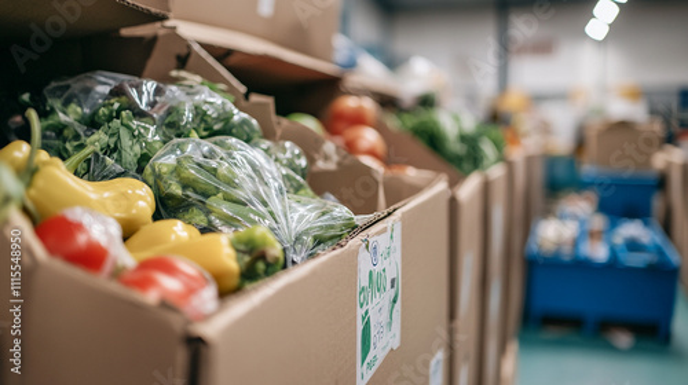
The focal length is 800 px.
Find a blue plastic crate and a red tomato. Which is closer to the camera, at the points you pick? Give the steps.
Blue plastic crate: at (604, 286), depth: about 282.9 cm
Red tomato: at (174, 285), depth: about 62.5 cm
Depths: 62.5 < 282.9
Closer: red tomato
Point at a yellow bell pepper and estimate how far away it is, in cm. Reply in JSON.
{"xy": [189, 249], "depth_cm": 70.0}
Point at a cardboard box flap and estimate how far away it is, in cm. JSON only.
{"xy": [190, 62], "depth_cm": 104.9}
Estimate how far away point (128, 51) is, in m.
1.044
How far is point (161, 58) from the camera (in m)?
1.042
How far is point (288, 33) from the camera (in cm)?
136.5
